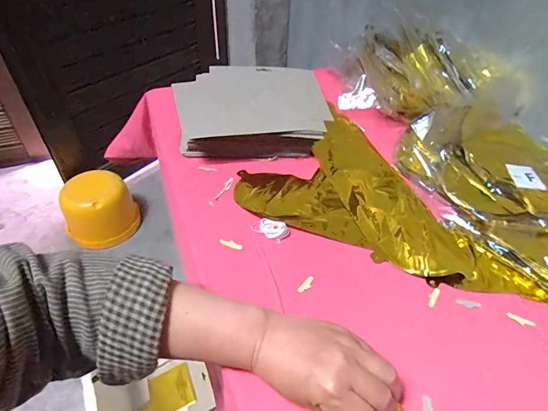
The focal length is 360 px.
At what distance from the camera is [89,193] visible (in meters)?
1.292

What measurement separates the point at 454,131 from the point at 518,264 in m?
0.211

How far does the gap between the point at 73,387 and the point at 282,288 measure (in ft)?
3.110

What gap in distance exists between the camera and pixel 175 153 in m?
0.547

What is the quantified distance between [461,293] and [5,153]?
201.8 centimetres

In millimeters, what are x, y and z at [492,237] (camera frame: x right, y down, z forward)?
(281, 40, 465)

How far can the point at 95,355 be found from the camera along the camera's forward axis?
0.292m

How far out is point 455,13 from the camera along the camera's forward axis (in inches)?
26.92

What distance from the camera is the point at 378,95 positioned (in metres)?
0.643

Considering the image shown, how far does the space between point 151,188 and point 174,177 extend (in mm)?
1116

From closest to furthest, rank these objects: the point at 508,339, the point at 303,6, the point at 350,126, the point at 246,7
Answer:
1. the point at 508,339
2. the point at 350,126
3. the point at 303,6
4. the point at 246,7

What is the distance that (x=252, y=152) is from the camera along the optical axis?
0.547m

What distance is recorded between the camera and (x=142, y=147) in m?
0.759

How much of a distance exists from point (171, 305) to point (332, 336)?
0.444ft

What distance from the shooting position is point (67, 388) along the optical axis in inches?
39.89

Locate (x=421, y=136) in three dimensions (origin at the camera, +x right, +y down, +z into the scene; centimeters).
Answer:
(21.8, -10.1, 53.5)

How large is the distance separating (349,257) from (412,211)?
11.7 cm

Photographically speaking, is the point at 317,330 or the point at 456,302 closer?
the point at 317,330

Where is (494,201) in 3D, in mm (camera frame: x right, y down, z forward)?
(298, -5, 489)

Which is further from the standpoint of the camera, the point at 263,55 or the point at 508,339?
the point at 263,55

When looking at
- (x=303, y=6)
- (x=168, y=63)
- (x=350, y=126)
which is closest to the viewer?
(x=350, y=126)

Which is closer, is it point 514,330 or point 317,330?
point 317,330

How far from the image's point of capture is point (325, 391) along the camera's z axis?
0.266m
